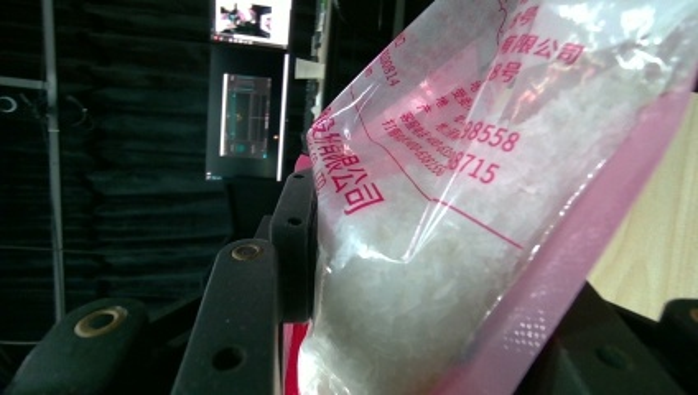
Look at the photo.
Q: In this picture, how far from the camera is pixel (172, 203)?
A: Looking through the camera, pixel (172, 203) is about 197.3cm away.
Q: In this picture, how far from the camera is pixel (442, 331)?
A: Looking through the camera, pixel (442, 331) is about 6.6cm away.
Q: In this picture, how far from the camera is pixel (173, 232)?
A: Looking through the camera, pixel (173, 232) is about 201.1cm away.
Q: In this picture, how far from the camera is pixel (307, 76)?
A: Looking through the camera, pixel (307, 76) is about 132.1cm away.
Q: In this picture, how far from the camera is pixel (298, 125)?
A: Looking through the camera, pixel (298, 125) is about 159.8cm away.
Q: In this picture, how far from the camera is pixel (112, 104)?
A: Looking through the camera, pixel (112, 104) is about 183.0cm away.
